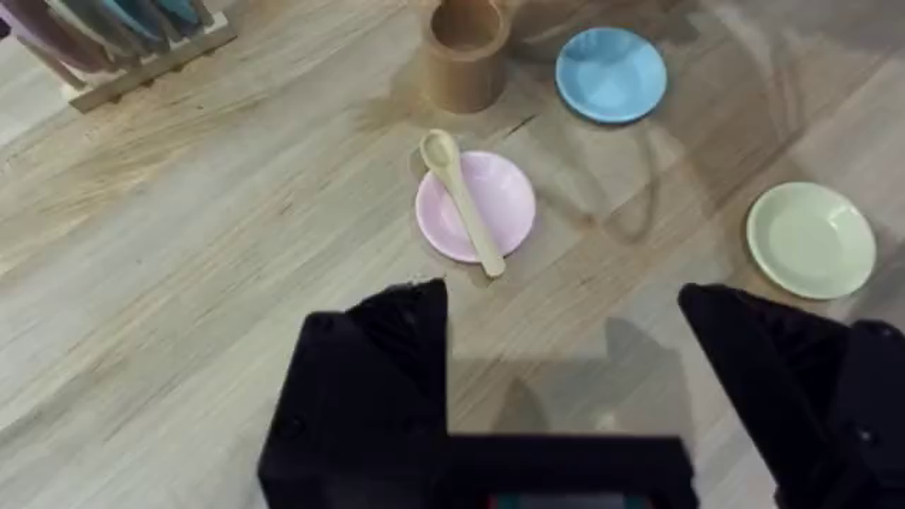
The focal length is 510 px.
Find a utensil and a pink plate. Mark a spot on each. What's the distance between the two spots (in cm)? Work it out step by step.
Utensil: pixel (465, 201), depth ≈ 33.4 cm
Pink plate: pixel (509, 217), depth ≈ 34.2 cm
Difference across the image ≈ 3.1 cm
Depth difference = 34.2 - 33.4 = 0.8 cm
Distance = sqrt(difference across the image^2 + depth difference^2) = sqrt(3.1^2 + 0.8^2) = 3.2 cm
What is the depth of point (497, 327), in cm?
32.7
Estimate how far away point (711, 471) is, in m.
0.30
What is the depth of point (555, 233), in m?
0.34
